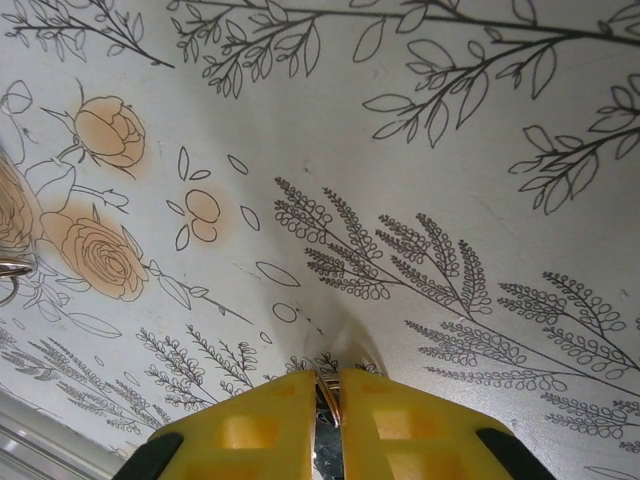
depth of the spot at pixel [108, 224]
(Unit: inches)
Maybe 4.0 inches.

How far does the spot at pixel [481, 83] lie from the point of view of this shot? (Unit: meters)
Around 0.060 meters.

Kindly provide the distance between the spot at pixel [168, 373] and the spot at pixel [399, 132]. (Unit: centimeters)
Around 10.6 centimeters, point to point.

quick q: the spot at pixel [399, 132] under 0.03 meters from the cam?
no

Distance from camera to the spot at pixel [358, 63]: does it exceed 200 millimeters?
no

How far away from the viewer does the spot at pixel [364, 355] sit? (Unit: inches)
About 3.8 inches.

